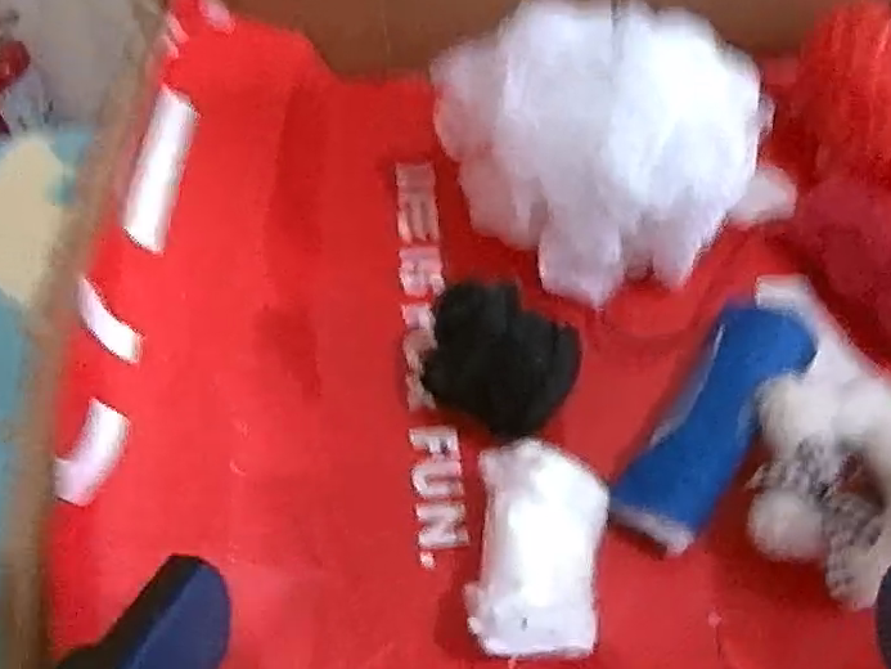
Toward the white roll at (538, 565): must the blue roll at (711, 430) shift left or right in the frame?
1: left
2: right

1

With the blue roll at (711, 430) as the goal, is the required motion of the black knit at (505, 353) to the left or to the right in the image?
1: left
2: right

2

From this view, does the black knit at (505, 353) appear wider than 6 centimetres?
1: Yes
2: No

2

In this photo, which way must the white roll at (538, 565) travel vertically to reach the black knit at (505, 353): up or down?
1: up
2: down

1

